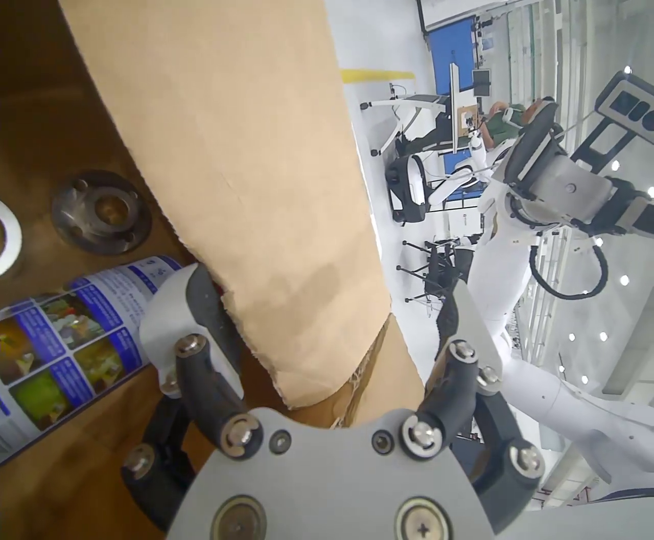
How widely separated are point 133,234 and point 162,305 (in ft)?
0.42

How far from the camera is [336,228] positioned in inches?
5.67

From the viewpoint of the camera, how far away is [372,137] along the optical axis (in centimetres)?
225.4

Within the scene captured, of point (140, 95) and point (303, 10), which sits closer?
point (140, 95)

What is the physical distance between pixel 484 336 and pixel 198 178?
119mm

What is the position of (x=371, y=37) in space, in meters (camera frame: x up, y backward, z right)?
(2.274, -2.266, 0.364)

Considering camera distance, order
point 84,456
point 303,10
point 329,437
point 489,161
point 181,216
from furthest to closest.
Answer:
point 489,161, point 84,456, point 303,10, point 181,216, point 329,437

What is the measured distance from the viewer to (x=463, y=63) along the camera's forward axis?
4.60 meters

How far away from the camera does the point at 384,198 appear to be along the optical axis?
8.394ft

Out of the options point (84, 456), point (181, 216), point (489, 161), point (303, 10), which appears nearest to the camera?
point (181, 216)

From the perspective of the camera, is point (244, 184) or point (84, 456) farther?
point (84, 456)

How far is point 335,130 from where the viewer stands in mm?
138

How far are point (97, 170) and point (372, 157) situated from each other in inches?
95.11

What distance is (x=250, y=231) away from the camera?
0.337ft

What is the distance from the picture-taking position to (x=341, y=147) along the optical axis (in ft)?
0.47

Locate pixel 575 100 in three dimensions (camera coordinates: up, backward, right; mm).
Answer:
(4017, -5169, 5736)

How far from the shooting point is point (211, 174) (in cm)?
9.0

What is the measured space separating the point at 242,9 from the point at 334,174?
7.9cm

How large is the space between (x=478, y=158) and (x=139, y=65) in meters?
2.59

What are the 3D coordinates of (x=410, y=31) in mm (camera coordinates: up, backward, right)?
(3694, -3552, 1185)

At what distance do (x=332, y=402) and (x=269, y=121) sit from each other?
0.16m

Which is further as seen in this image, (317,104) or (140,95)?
(317,104)

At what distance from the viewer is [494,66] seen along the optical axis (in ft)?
17.88
